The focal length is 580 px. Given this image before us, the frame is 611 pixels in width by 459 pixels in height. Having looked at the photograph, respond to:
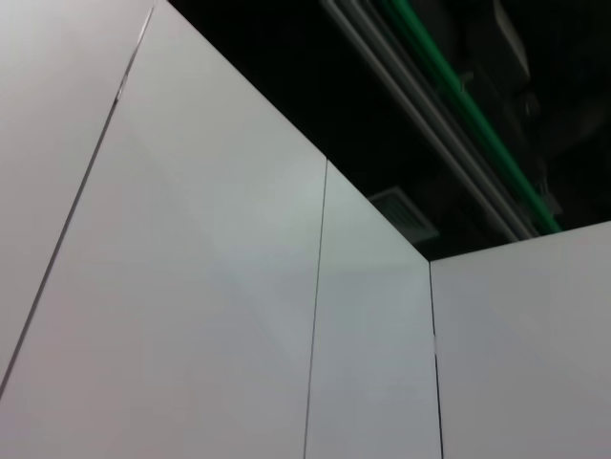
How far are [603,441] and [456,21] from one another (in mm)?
2187

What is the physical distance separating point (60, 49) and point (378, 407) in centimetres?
69.2

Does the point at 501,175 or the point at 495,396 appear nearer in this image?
the point at 495,396

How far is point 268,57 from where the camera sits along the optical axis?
106.49 inches

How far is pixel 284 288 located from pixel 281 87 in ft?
6.97

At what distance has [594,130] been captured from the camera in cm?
301.3

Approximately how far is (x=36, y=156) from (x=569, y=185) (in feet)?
10.68

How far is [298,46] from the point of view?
103.35 inches

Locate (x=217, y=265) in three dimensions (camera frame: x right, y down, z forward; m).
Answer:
(-0.107, 0.043, 0.759)

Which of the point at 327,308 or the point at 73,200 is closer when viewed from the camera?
the point at 73,200

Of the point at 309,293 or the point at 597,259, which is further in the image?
the point at 597,259

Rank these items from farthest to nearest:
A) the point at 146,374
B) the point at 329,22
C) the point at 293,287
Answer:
the point at 329,22, the point at 293,287, the point at 146,374

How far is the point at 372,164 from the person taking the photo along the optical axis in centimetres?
314.6

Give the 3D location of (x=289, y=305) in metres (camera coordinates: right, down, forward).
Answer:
(-0.014, 0.107, 0.851)

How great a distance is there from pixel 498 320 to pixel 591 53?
2.08 meters

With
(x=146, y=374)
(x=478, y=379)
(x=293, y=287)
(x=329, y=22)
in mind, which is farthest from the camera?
(x=329, y=22)

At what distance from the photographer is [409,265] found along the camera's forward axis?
1.22m

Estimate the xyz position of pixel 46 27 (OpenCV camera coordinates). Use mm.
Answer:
(-287, -233, 668)

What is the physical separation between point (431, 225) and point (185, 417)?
2.96m

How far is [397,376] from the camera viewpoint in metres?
1.03

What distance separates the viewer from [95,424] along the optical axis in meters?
0.56

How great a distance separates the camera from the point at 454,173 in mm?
2901

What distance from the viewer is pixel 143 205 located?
695 millimetres
